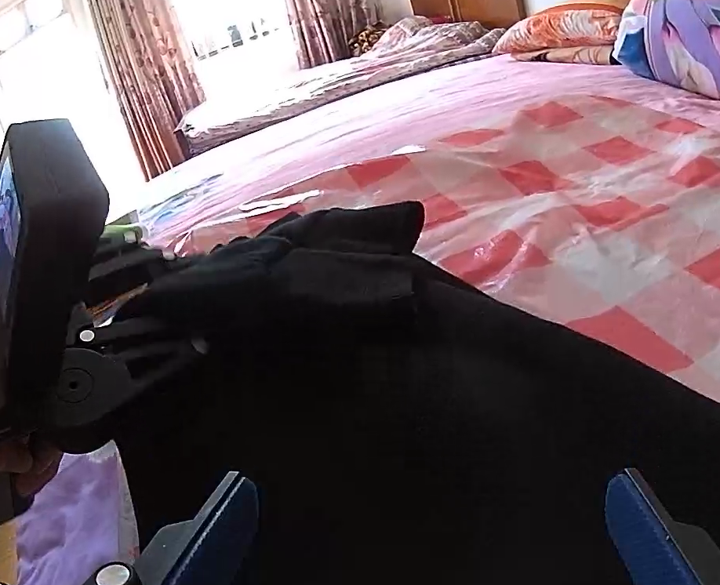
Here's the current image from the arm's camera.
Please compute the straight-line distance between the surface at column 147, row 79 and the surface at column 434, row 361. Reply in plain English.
Just about 410.6 centimetres.
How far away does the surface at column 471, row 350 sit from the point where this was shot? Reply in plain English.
I'd say 19.7 centimetres.
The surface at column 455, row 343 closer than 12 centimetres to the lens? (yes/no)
No
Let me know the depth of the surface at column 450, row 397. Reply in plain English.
Roughly 18.1 centimetres from the viewpoint.
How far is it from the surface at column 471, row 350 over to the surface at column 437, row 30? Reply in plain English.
Just about 323.4 centimetres.
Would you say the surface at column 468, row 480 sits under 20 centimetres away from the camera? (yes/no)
Yes
